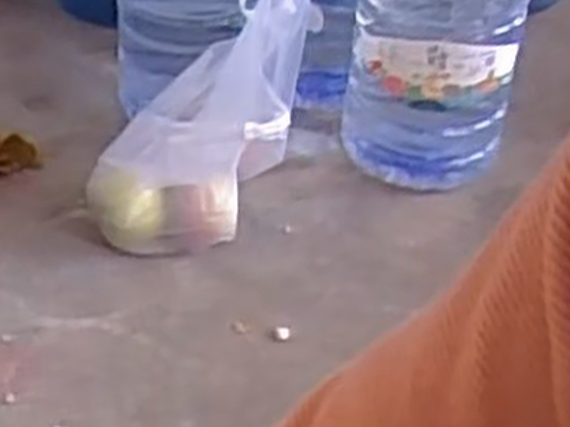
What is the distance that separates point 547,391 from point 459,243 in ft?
3.74

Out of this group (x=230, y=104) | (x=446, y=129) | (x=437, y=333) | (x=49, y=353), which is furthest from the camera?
(x=446, y=129)

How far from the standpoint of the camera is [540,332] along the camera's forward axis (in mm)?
311

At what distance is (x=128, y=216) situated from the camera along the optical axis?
52.15 inches

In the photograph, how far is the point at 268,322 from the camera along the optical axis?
128.1 cm

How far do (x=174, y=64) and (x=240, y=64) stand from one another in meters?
0.22

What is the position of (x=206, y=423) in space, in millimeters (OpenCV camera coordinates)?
(-79, 212, 1143)

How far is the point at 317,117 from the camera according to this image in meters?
1.64

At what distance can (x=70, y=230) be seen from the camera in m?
1.40

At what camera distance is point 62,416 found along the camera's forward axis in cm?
113.7

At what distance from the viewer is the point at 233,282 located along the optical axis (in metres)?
1.33

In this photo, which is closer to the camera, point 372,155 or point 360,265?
point 360,265

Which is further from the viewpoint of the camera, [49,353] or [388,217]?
[388,217]

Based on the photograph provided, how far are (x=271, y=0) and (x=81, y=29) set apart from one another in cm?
63.4

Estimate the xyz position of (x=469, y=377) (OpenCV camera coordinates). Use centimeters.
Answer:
(5.2, 4.7, 33.0)

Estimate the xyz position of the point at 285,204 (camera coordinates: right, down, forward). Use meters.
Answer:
(0.000, -0.011, 1.474)

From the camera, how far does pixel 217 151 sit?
1.24 m

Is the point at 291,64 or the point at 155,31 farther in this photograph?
the point at 155,31

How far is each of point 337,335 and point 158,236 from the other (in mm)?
245

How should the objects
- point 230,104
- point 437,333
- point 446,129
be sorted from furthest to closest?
point 446,129, point 230,104, point 437,333

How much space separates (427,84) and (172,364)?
46.5 cm

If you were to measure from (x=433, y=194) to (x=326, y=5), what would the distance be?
297 mm

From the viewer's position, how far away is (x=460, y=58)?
138.3 cm
